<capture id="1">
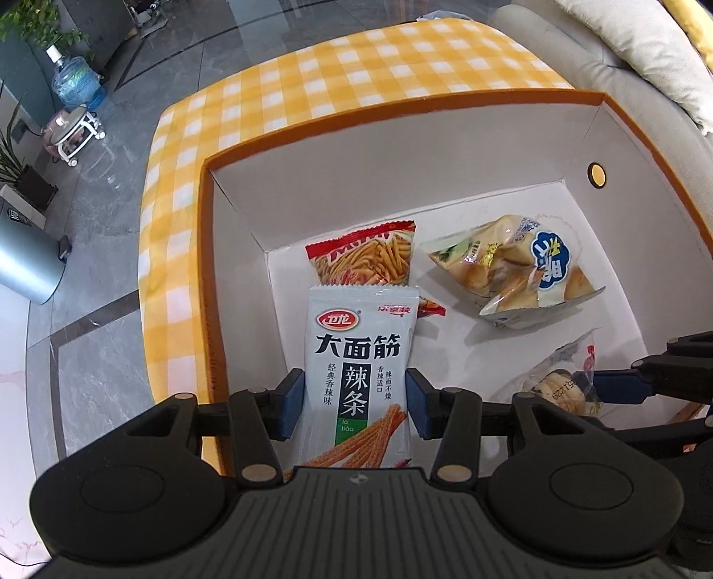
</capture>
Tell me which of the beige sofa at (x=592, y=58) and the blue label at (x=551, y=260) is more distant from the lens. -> beige sofa
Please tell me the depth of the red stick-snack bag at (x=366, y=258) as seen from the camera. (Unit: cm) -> 20.0
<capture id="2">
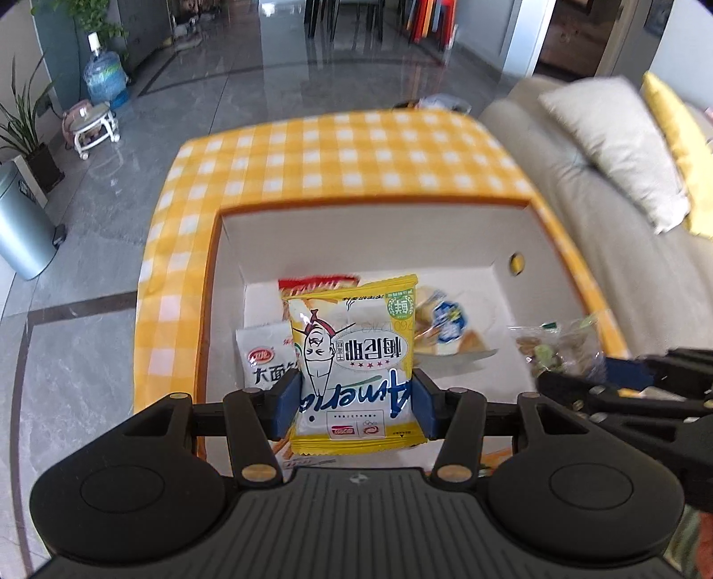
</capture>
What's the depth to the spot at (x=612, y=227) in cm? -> 48.8
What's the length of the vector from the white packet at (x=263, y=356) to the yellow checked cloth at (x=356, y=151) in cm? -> 36.0
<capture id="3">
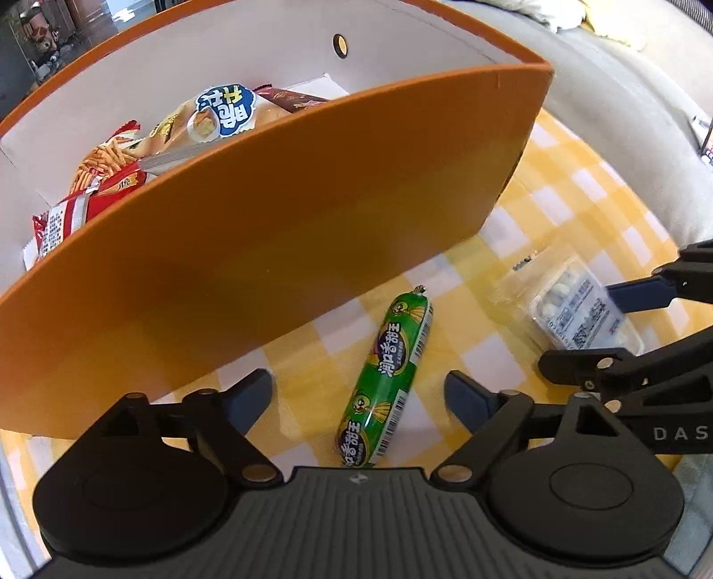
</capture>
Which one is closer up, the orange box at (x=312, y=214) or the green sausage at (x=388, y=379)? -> orange box
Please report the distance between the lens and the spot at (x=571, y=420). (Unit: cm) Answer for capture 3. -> 7.2
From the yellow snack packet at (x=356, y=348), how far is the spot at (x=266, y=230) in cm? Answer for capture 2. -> 17.5
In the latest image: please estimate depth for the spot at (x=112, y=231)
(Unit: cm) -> 6.0
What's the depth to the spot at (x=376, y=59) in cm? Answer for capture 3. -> 18.6
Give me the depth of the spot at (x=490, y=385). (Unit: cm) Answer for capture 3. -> 15.3
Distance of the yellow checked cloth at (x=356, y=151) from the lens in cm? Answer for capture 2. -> 48.1
